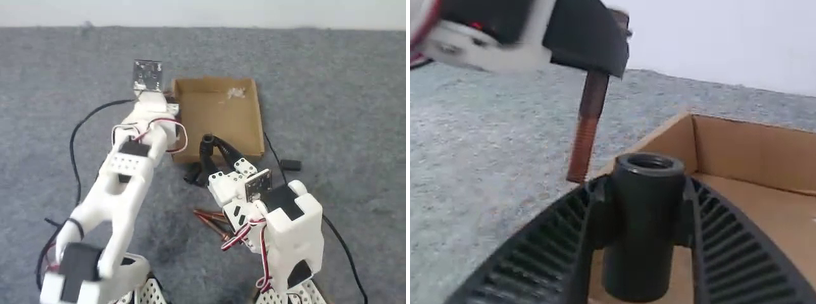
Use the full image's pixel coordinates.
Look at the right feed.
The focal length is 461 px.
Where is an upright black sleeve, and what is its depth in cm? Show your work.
Location: (639, 230)
Endpoints: (633, 302), (651, 152)
Span in pixels = √((651 - 633)² + (302 - 152)²) = 151 px
True span ≈ 3.7 cm
Depth = focal length · true span / span in pixels = 461 · 3.7 / 151 = 11.3 cm
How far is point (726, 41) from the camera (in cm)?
42.8
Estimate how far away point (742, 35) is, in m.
0.419
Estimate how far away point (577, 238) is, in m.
0.094
